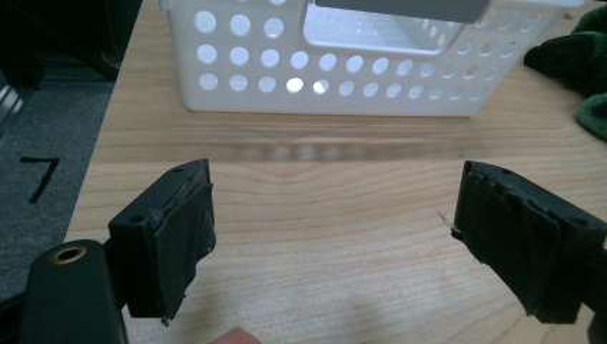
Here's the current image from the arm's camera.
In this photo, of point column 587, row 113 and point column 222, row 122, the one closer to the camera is point column 222, row 122.
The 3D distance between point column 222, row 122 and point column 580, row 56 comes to 32.0 cm.
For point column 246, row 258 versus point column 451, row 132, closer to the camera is point column 246, row 258.
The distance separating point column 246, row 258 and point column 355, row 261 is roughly 4.7 cm.
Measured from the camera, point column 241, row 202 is 14.7 cm away.
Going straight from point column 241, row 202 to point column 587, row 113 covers 28.3 cm.
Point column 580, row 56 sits 27.7 cm from the camera.
